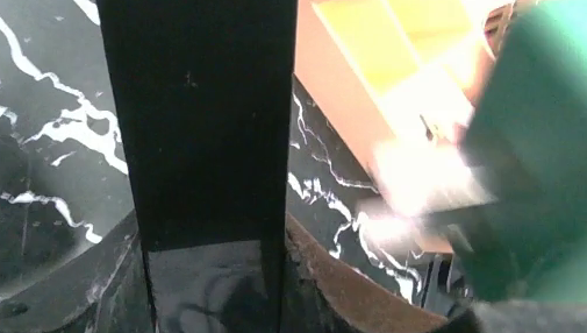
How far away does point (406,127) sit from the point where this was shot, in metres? Roughly 0.362m from the viewpoint.
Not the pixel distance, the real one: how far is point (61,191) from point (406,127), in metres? Straight line: 0.239m.
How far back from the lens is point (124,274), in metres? Looks like 0.091m.
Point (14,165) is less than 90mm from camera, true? No
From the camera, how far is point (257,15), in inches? I'd say 3.1in.
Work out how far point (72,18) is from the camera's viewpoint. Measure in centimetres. 21.5cm from the camera.
